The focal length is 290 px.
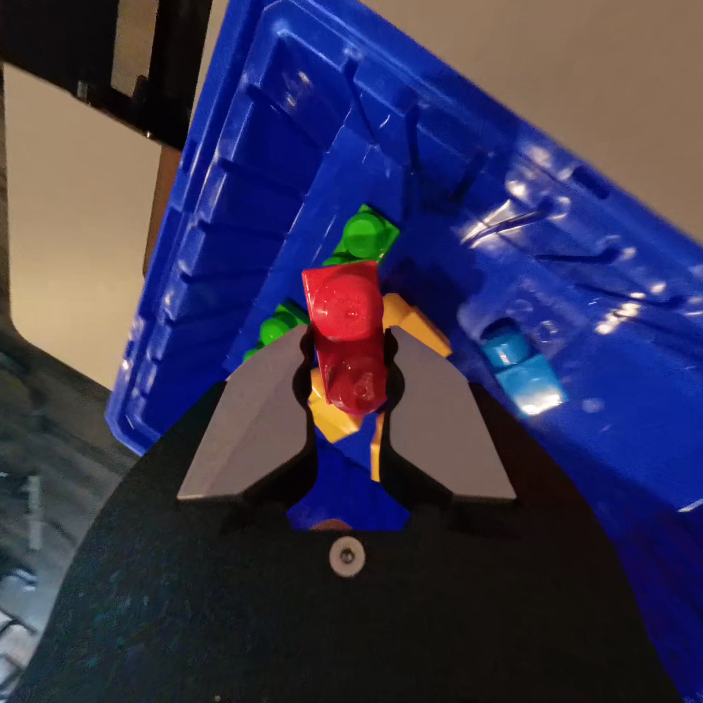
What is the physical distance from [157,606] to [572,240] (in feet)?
0.550

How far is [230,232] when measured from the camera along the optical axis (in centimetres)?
17.7

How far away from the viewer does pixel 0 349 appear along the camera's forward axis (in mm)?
1631

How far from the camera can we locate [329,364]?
0.122 meters

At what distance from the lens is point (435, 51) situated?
0.596 ft

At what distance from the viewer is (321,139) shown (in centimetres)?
19.2

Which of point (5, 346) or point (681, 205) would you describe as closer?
point (681, 205)

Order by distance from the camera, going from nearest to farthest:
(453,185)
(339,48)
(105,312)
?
1. (339,48)
2. (453,185)
3. (105,312)

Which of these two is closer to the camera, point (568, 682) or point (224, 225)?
point (568, 682)

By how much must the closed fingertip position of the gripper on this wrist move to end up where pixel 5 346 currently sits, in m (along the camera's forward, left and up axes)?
(1.469, 1.889, 0.019)

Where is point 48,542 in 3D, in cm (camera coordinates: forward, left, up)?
(225.1, 231.5, -145.7)

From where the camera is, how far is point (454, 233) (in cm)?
20.8

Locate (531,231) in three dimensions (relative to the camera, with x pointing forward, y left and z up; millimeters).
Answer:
(149, -91, 61)

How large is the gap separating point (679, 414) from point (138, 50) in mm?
525

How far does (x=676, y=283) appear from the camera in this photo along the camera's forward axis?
11.3cm

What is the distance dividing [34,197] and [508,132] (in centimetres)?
41.2

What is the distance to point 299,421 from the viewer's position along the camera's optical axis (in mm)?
79

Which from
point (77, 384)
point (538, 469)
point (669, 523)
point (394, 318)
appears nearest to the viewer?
point (538, 469)

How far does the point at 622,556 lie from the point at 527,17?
1.288 ft

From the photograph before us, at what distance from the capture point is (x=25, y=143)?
10.60 inches

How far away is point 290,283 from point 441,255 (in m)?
0.123

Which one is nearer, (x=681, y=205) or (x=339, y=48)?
(x=339, y=48)

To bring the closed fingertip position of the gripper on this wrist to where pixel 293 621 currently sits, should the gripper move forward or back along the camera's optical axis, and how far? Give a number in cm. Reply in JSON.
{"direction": "back", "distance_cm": 10.1}

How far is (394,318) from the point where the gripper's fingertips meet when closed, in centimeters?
7.2

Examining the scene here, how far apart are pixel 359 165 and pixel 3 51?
0.267 meters

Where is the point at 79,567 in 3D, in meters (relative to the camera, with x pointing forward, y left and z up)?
(0.051, 0.047, -0.037)

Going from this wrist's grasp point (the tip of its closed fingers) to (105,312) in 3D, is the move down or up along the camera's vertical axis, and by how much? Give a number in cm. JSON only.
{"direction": "up", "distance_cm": 3.2}
